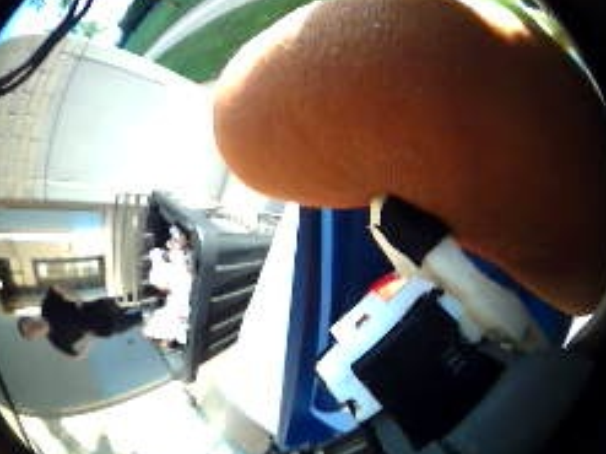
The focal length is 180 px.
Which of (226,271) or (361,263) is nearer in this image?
(361,263)

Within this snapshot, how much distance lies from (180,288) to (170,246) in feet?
0.57

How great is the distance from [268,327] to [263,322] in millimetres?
10

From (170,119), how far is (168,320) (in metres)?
1.07

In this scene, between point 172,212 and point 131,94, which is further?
point 131,94

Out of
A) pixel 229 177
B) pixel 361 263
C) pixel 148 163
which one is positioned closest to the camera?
pixel 361 263

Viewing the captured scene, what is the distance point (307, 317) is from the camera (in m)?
0.15

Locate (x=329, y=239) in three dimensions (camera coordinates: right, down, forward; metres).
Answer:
(0.023, 0.011, 0.161)

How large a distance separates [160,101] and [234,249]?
1.04m

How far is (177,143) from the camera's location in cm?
93.3

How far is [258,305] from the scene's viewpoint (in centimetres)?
26.2

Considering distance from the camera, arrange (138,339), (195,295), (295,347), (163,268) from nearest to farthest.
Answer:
1. (295,347)
2. (195,295)
3. (163,268)
4. (138,339)

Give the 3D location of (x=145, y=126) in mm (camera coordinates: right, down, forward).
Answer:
(-853, -553, 718)

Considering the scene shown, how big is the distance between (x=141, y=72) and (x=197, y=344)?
1.28 meters

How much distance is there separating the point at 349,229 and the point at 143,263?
2.328 ft

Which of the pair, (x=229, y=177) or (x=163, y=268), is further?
(x=229, y=177)

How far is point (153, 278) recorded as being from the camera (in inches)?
19.22

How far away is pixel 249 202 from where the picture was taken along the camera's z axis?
1286mm

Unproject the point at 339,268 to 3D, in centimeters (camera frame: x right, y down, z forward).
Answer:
(3.7, 4.1, 18.3)

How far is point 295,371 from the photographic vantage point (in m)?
0.13

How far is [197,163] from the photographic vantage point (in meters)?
1.11

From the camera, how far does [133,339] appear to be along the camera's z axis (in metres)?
2.09

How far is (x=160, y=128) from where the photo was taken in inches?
31.46
